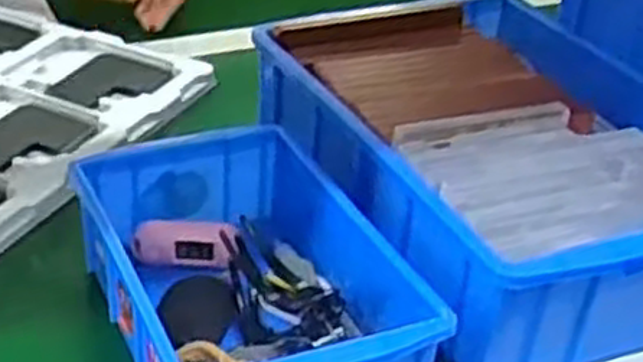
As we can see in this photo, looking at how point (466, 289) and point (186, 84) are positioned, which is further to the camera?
point (186, 84)

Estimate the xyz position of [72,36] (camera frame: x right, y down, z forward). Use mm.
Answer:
(-199, -116, 787)

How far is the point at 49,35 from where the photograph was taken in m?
0.783

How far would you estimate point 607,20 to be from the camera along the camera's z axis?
0.663 metres

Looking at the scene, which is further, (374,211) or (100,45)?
(100,45)

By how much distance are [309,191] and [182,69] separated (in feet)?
0.762

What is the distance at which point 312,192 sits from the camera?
55.8cm

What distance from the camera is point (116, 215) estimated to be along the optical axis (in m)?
0.557

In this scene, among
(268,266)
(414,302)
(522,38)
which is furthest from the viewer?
(522,38)

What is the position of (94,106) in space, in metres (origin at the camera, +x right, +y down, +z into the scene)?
(-0.164, -0.055, 0.708)

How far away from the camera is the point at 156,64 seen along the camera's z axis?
2.504 feet

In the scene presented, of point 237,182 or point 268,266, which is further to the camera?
point 237,182

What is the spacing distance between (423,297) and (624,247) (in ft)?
0.309

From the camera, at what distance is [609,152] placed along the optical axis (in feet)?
1.850

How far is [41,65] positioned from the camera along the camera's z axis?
0.750 metres

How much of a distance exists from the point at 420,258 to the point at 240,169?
0.421ft

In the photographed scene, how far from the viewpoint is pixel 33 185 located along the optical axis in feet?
2.011

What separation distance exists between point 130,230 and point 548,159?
232 millimetres

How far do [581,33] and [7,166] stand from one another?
1.260 ft

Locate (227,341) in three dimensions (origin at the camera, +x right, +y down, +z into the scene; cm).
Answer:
(-4.9, 8.4, 51.7)

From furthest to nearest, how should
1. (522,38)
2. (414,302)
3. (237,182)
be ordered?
1. (522,38)
2. (237,182)
3. (414,302)

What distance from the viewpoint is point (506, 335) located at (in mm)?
489

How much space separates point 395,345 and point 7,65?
0.431 m
